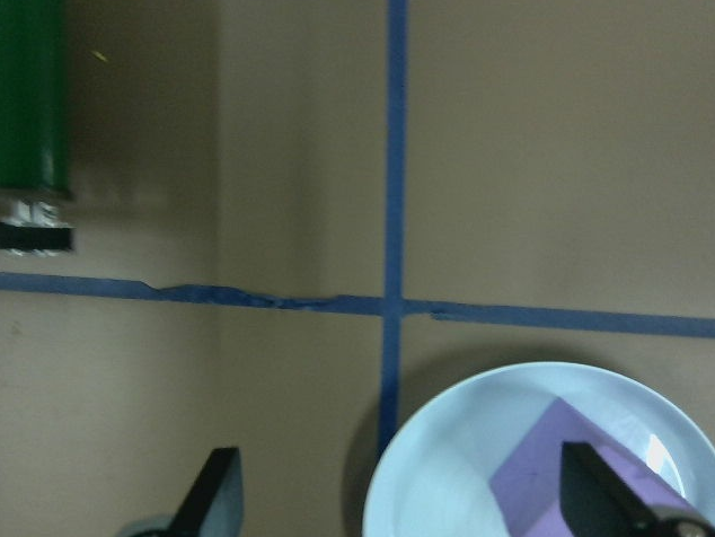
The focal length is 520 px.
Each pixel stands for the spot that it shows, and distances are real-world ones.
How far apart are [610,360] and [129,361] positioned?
0.259m

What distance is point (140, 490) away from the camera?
0.297 m

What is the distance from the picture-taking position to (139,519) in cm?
29.9

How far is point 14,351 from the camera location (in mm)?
296

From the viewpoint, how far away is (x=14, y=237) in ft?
0.745

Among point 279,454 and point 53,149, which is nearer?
point 53,149

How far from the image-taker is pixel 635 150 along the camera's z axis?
10.23 inches

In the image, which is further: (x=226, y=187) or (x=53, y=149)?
(x=226, y=187)

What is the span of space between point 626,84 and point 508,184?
75mm

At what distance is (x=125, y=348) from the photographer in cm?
29.0

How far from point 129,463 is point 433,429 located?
0.173 metres

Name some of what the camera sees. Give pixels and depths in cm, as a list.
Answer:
- pale blue plate [447,481]: 27.6 cm
- purple block [547,472]: 25.6 cm

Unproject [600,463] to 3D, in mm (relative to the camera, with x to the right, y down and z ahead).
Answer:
(61, 49, 130)

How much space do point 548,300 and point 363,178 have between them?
0.377 feet

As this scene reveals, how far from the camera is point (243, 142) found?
0.275 m

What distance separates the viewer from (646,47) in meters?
0.255

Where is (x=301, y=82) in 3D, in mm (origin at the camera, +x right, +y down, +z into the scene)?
(-29, -96, 270)

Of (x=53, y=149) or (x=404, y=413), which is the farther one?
(x=404, y=413)
